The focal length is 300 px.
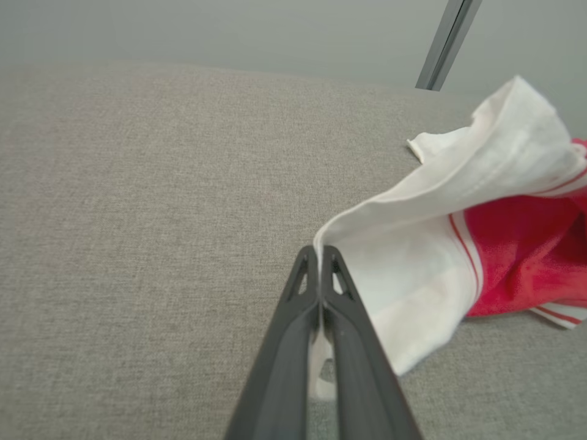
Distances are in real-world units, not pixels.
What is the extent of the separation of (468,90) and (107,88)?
716 millimetres

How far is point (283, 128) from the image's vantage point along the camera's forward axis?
0.26 metres

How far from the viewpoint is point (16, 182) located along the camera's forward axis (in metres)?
0.20

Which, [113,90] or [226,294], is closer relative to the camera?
[226,294]

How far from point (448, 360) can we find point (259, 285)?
0.346ft

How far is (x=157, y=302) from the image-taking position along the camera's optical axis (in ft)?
0.50

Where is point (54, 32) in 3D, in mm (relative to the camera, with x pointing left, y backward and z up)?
(431, -578, 340)

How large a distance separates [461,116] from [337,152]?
6.91 inches

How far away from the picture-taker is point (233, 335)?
14.4 cm

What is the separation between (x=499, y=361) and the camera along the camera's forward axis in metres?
0.14

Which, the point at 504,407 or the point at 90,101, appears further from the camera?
the point at 90,101

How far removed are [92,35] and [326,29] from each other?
0.43 metres

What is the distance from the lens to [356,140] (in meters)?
0.26

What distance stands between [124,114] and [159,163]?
0.08m

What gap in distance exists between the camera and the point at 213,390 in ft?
0.43

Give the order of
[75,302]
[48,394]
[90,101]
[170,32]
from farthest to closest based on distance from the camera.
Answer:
[170,32], [90,101], [75,302], [48,394]

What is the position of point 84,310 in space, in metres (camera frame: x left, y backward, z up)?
(0.100, -0.150, -0.043)

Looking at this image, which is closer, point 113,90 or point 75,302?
point 75,302

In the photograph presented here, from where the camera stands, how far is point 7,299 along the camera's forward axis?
152 millimetres

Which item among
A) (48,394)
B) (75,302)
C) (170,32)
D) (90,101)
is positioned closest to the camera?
(48,394)

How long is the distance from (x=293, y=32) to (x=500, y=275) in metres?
0.59

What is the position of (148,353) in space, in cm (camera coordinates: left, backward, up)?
(6.5, -13.9, -6.1)

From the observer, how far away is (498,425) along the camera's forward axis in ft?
0.41
